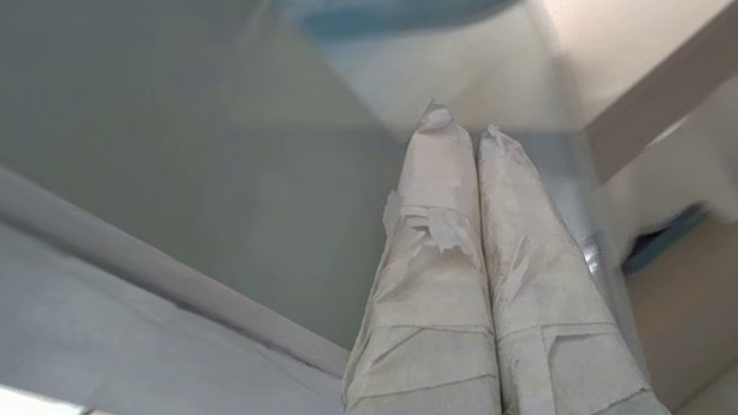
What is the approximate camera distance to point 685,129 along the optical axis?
73.5cm

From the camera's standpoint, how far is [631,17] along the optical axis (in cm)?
52.6

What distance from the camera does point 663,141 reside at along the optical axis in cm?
74.3

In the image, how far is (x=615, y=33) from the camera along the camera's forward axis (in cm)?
52.7

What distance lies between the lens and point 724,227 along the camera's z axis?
0.89m

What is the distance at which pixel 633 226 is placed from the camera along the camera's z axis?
83.4 cm

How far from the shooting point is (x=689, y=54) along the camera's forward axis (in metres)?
0.51

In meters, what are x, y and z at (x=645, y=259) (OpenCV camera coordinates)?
(0.409, 0.077, 0.915)

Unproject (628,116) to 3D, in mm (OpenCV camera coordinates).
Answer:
(221, -77, 524)

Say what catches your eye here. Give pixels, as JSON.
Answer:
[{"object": "door", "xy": [82, 34]}]

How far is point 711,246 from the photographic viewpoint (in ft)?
2.90
